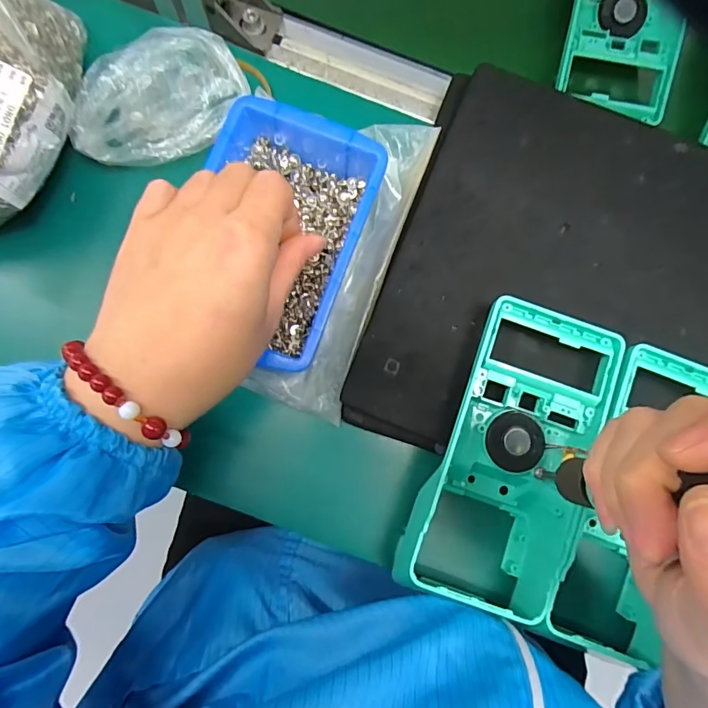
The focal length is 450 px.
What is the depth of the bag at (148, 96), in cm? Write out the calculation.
Edges: (77, 93), (250, 93)
Real span ≈ 11.2 cm
Apparent span = 250 - 77 = 173 px
Depth = focal length · real span / apparent span = 450 · 11.2 / 173 = 29.1 cm
